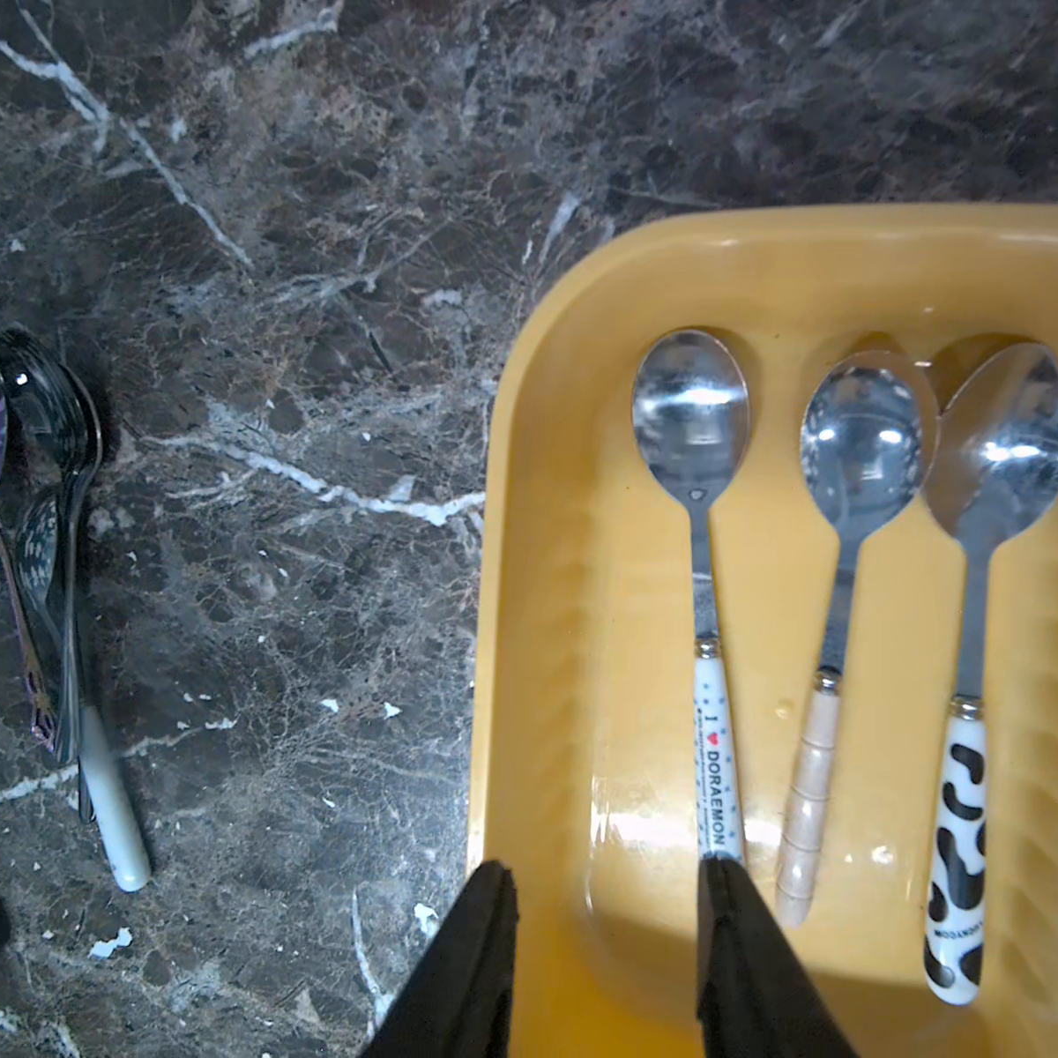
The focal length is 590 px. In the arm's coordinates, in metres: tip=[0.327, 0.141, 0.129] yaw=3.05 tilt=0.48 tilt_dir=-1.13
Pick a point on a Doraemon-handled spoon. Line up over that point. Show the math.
Doraemon-handled spoon: at (716, 761)
Going straight down, the gripper lands at: (688, 680)
Offset right in the image ≈ 0.010 m
Offset up in the image ≈ -0.022 m
Image right, in the arm's axes = (cos(yaw), sin(yaw)) = (cos(3.05), sin(3.05)) = (-0.996, 0.091)
Image up, in the arm's axes = (-sin(yaw), cos(yaw)) = (-0.091, -0.996)
Move = offset right × image right + offset up × image up = 0.010 × (-0.996, 0.091) + (-0.022) × (-0.091, -0.996) = (-0.008, 0.023) m
New position = tip + move = (0.327, 0.141) + (-0.008, 0.023) = (0.319, 0.164) m
Length of the move = √((-0.008)² + 0.023²) = 0.024 m
Already lined up (within 0.02 m)? 0.024 ≥ 0.02, so no
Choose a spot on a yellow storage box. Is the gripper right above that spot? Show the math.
Yellow storage box: at (523, 550)
Going straight down, the gripper lands at: (688, 680)
Offset right in the image ≈ -0.039 m
Offset up in the image ≈ 0.045 m
Image right, in the arm's axes = (cos(yaw), sin(yaw)) = (cos(3.05), sin(3.05)) = (-0.996, 0.091)
Image up, in the arm's axes = (-sin(yaw), cos(yaw)) = (-0.091, -0.996)
Move = offset right × image right + offset up × image up = -0.039 × (-0.996, 0.091) + 0.045 × (-0.091, -0.996) = (0.035, -0.048) m
New position = tip + move = (0.327, 0.141) + (0.035, -0.048) = (0.362, 0.093) m
Length of the move = √(0.035² + (-0.048)²) = 0.059 m
Lined up (within 0.02 m)? 0.059 ≥ 0.02, so no
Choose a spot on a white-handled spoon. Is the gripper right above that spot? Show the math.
White-handled spoon: at (116, 823)
Going straight down, the gripper lands at: (688, 680)
Offset right in the image ≈ -0.265 m
Offset up in the image ≈ -0.083 m
Image right, in the arm's axes = (cos(yaw), sin(yaw)) = (cos(3.05), sin(3.05)) = (-0.996, 0.091)
Image up, in the arm's axes = (-sin(yaw), cos(yaw)) = (-0.091, -0.996)
Move = offset right × image right + offset up × image up = -0.265 × (-0.996, 0.091) + (-0.083) × (-0.091, -0.996) = (0.271, 0.059) m
New position = tip + move = (0.327, 0.141) + (0.271, 0.059) = (0.598, 0.200) m
Length of the move = √(0.271² + 0.059²) = 0.277 m
Lined up (within 0.02 m)? 0.277 ≥ 0.02, so no
